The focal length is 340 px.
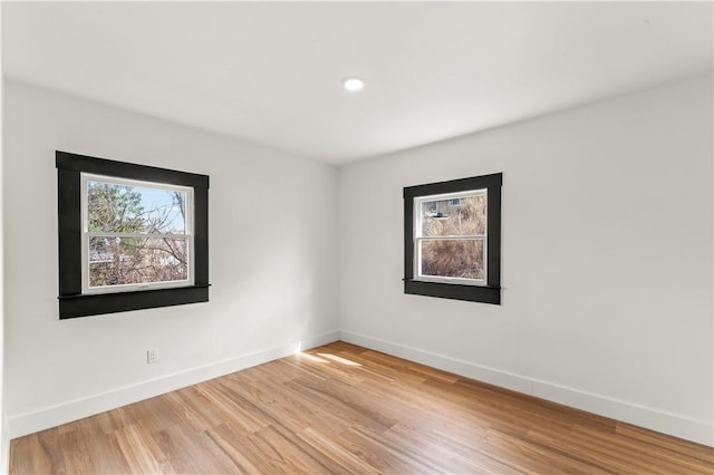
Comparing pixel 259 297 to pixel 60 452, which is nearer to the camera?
pixel 60 452

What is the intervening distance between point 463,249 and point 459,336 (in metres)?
0.92

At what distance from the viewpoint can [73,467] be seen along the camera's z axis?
2.06 meters

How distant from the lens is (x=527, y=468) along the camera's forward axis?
6.76 ft

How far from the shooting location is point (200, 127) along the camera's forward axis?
3285mm

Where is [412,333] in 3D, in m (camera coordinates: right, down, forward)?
(0.65, 1.13, 3.96)

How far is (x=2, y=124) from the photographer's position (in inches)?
87.9

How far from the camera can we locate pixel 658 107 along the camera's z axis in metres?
2.47

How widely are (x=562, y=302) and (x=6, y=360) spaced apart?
420cm

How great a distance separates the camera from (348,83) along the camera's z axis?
2389mm

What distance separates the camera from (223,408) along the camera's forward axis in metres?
2.80

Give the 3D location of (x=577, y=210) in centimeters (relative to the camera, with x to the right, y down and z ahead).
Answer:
(183, -23, 281)

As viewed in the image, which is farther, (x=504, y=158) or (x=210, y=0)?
(x=504, y=158)

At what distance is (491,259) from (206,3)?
2.96 m

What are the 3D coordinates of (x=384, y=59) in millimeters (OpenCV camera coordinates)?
(170, -1108, 2104)

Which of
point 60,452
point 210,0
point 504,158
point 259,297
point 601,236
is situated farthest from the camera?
point 259,297

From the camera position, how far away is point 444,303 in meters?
3.68

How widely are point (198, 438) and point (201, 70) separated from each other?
252 centimetres

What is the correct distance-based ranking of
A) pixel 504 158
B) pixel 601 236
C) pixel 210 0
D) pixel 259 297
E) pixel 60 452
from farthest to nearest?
1. pixel 259 297
2. pixel 504 158
3. pixel 601 236
4. pixel 60 452
5. pixel 210 0

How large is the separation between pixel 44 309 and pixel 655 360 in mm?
4501

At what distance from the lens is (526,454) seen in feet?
7.22

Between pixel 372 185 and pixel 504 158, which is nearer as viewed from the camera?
pixel 504 158

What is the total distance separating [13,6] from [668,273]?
4.22m
